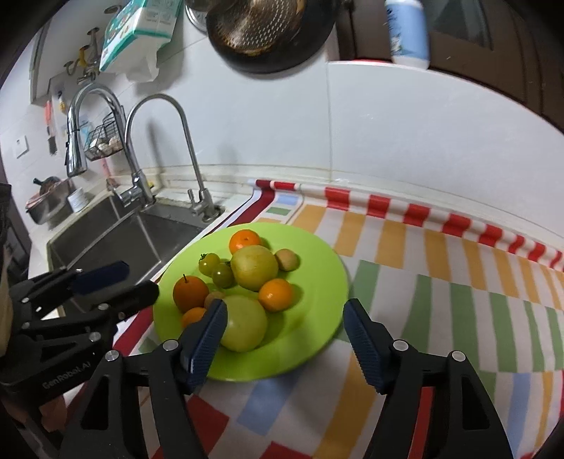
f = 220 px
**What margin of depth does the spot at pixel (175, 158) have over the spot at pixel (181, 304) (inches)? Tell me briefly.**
Around 12.1 inches, I think.

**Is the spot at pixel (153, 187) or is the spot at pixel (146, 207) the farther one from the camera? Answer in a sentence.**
The spot at pixel (153, 187), it's more distant.

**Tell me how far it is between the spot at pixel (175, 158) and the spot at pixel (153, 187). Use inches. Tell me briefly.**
Best guess: 6.7 inches.

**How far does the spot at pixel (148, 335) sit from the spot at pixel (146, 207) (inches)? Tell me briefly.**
Around 17.9 inches.

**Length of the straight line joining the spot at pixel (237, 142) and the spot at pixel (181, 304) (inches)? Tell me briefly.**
13.1 inches

